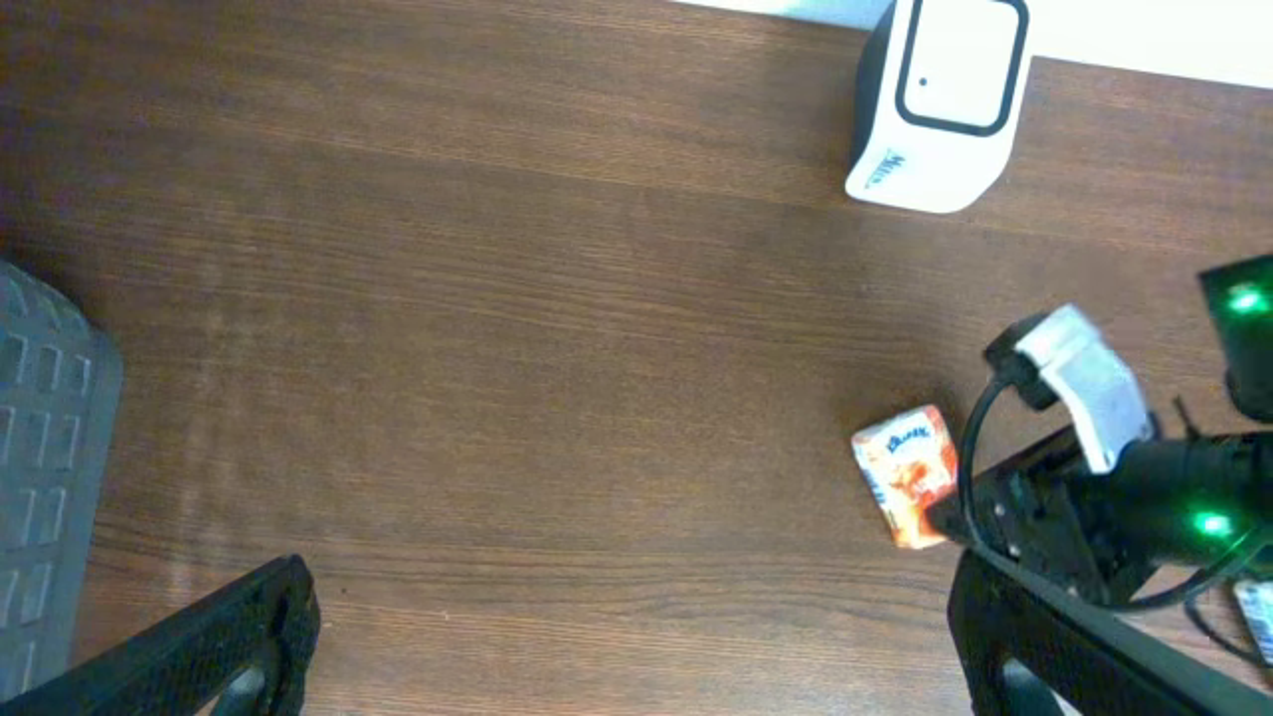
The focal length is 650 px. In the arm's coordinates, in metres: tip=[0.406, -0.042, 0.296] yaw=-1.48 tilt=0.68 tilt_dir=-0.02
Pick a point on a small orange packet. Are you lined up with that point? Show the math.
Small orange packet: pixel (904, 448)
Where the gripper would land, going straight down: (591, 526)
Offset right in the picture ≈ 0.188 m
Offset up in the picture ≈ 0.048 m
Picture right, in the arm's axes = (cos(yaw), sin(yaw)) = (cos(-1.48), sin(-1.48)) = (0.091, -0.996)
Picture up, in the arm's axes = (-sin(yaw), cos(yaw)) = (0.996, 0.091)
Move = offset right × picture right + offset up × picture up = 0.188 × (0.091, -0.996) + 0.048 × (0.996, 0.091) = (0.065, -0.183) m
Goal = tip + move = (0.406, -0.042) + (0.065, -0.183) = (0.471, -0.225) m
Distance to move = √(0.065² + (-0.183)²) = 0.194 m
Lined up (within 0.02 m)? 0.194 ≥ 0.02, so no
